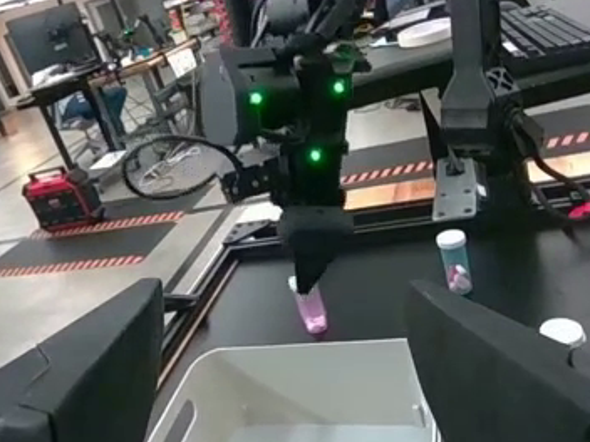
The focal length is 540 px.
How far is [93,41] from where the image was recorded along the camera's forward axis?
3.757m

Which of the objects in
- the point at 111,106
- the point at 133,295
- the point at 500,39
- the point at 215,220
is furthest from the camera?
the point at 111,106

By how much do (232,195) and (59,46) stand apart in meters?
3.830

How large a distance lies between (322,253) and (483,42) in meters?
0.291

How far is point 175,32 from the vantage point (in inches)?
168.45

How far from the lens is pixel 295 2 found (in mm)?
434

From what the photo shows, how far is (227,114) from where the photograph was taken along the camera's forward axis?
1.345 feet

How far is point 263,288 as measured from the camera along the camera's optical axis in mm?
690

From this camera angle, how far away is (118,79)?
12.819 feet

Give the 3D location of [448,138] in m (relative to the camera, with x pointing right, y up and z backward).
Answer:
(0.168, 0.092, -0.621)

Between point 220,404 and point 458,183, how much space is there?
0.432 metres

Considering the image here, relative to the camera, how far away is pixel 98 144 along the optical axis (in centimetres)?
411.6

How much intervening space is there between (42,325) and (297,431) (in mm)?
2452

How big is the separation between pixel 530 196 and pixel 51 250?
10.835ft

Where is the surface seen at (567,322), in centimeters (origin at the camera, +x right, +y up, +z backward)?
(19.3, -7.2, -41.0)

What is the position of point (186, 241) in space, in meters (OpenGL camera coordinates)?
(-0.594, -0.114, -2.920)

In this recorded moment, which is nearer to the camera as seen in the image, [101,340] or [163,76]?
[101,340]

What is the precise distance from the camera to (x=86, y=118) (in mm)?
3940

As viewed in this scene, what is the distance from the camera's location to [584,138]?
2.701m

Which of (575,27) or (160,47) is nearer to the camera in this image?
(575,27)

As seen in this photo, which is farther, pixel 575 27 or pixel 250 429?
pixel 575 27

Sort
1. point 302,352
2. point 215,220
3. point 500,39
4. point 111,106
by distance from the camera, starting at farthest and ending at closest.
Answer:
1. point 111,106
2. point 215,220
3. point 500,39
4. point 302,352

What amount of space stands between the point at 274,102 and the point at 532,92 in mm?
650
